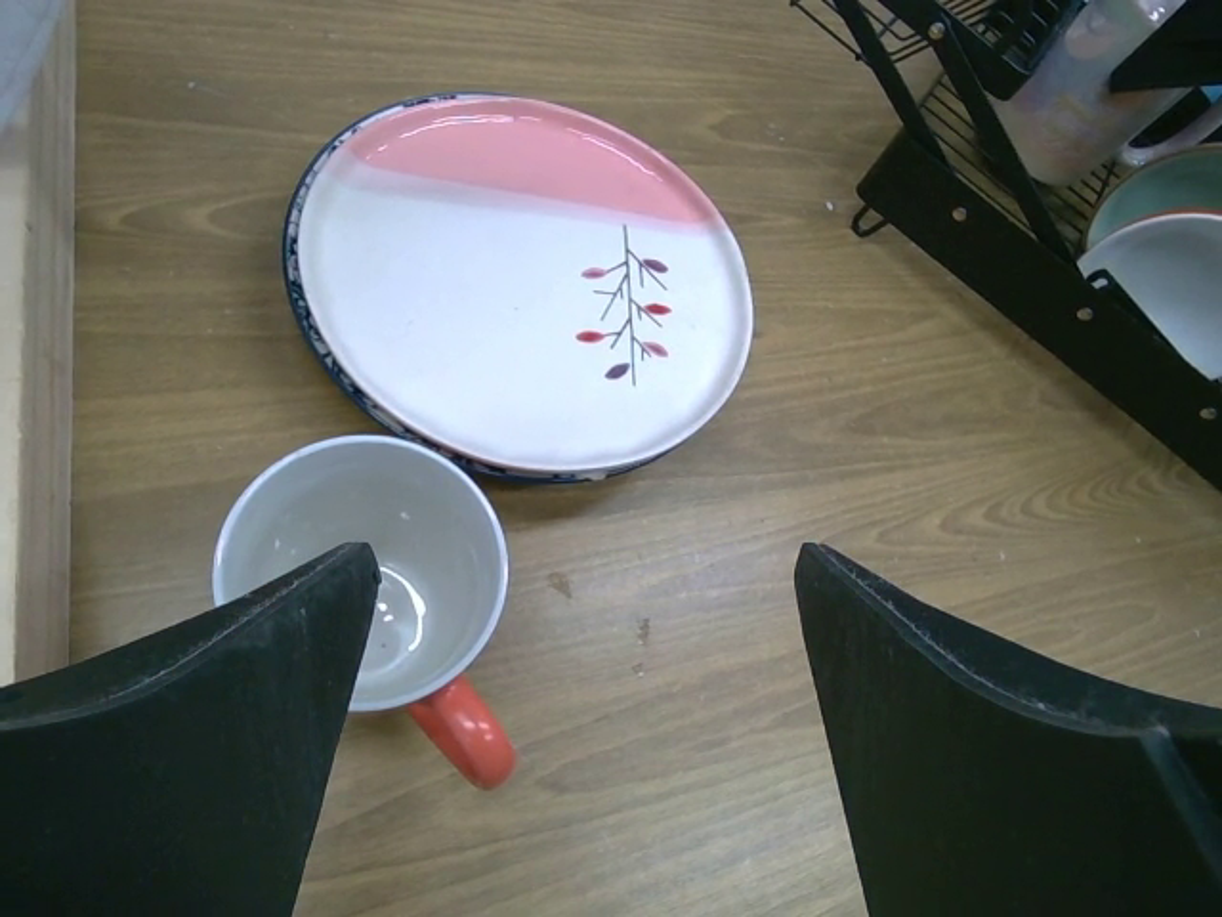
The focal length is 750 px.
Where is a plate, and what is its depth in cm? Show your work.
Position in the image: (520, 287)
Opposite edges: (300, 182), (731, 387)
Span in the image = sqrt((731 - 300)^2 + (387 - 182)^2) = 477 px
Actual span: about 21.1 cm
Distance from the camera = focal length * actual span / span in the image = 750 * 21.1 / 477 = 33.2 cm
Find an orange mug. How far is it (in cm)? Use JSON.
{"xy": [384, 491], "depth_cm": 24.9}
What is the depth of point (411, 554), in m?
0.285
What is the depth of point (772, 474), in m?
0.397
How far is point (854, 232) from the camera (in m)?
0.486
